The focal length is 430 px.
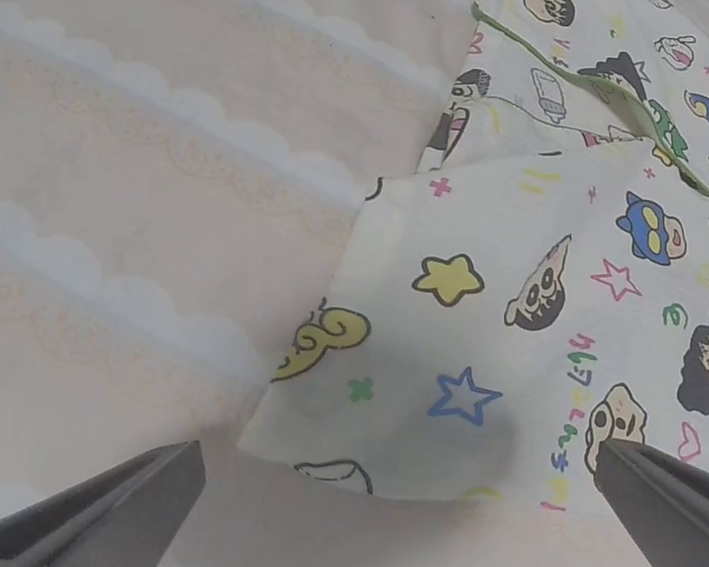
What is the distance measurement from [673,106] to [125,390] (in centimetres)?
35.7

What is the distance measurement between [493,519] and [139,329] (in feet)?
0.451

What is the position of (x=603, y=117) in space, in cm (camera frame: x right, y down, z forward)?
(14.4, -9.5, 21.5)

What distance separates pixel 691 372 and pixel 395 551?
16.8 cm

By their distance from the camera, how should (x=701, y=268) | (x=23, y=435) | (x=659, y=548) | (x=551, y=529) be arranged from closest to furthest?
(x=659, y=548) < (x=23, y=435) < (x=551, y=529) < (x=701, y=268)

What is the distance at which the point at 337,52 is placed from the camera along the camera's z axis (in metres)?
0.184

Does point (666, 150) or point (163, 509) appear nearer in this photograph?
point (163, 509)

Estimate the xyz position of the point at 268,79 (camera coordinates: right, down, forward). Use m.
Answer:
(-0.038, -0.086, 0.171)

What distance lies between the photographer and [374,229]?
6.31 inches

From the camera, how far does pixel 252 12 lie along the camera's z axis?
179 millimetres

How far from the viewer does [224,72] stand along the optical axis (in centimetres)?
16.7

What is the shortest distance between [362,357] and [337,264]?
0.116ft

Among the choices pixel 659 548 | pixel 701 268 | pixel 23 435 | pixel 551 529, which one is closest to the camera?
pixel 659 548

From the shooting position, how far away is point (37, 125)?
14.0 centimetres

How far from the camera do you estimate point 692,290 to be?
194 mm

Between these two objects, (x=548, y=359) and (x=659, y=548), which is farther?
(x=548, y=359)

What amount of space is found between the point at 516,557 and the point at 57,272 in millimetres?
190

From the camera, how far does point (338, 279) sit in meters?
0.155

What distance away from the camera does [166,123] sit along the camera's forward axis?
154 mm

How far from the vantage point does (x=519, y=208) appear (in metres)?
0.153

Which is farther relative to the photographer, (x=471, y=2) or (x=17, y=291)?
(x=471, y=2)

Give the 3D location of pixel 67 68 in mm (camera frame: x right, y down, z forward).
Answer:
(-122, -85, 149)

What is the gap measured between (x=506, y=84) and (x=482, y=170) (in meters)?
0.078
